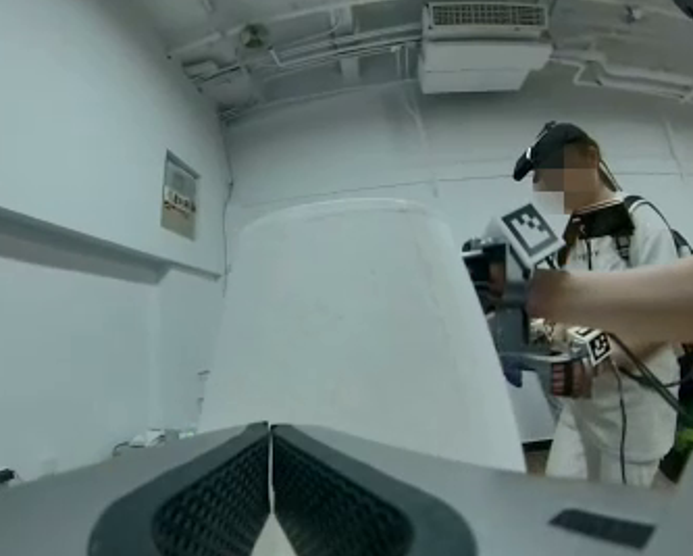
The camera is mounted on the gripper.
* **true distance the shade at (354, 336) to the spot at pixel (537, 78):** 3.52 meters
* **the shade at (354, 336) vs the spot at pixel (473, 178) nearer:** the shade at (354, 336)
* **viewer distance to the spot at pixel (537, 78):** 2.52 meters
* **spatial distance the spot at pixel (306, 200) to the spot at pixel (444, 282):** 2.51 meters
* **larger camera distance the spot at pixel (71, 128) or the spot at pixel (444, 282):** the spot at pixel (71, 128)
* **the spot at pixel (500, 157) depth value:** 2.49 meters
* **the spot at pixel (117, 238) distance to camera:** 1.33 meters
